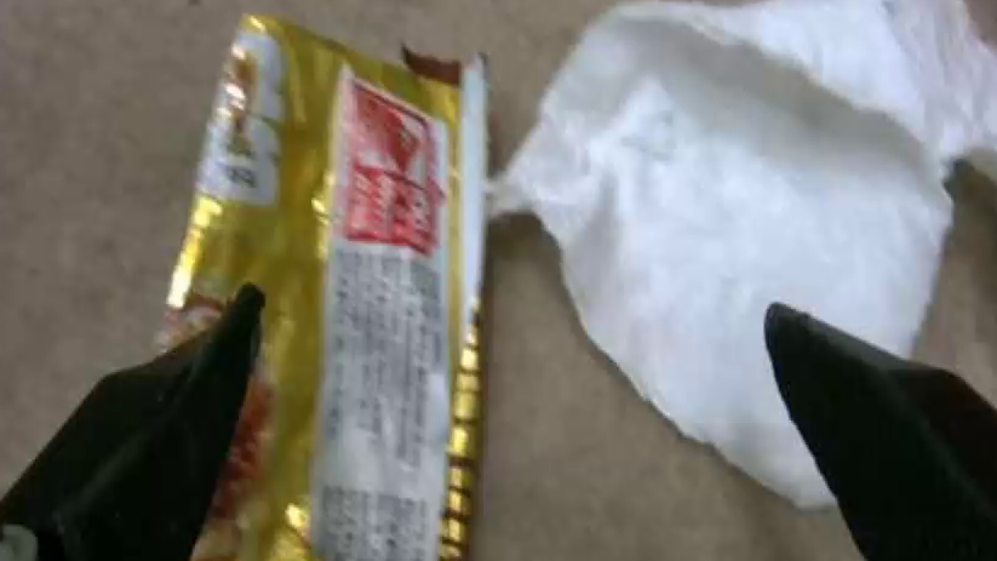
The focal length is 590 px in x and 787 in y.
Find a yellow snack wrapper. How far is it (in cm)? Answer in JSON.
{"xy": [374, 381], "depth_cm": 14.5}
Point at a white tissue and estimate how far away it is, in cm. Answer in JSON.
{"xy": [761, 212], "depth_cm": 16.2}
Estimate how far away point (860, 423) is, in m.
0.092
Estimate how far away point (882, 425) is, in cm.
8.7
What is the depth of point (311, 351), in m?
0.142
